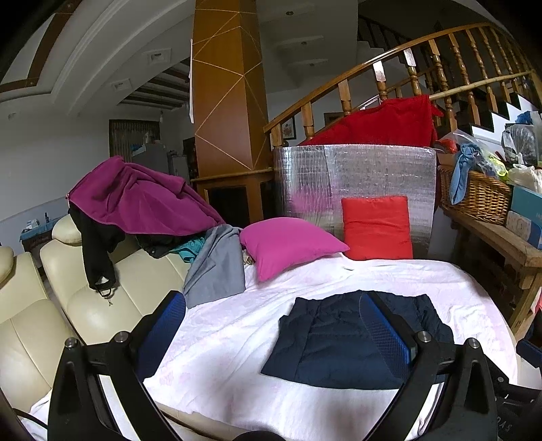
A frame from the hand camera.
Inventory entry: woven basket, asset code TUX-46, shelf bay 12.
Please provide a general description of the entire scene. The photograph shows an indoor room with a cream sofa and a broad surface covered by a pale sheet, on which a dark garment and cushions have been placed. Several pieces of fabric are draped nearby, and a wooden staircase railing rises behind them. The dark fingers of a gripper are visible along the lower part of the image.
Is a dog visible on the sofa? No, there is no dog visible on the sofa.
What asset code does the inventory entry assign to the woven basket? The asset code assigned to the woven basket is TUX-46.
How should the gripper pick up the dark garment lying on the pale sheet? It should pinch a fold or edge of the fabric gently and lift slowly, so that the garment does not snag or drag the sheet beneath it.
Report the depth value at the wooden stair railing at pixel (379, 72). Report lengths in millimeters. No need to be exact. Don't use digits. Eight hundred sixty-nine millimetres.
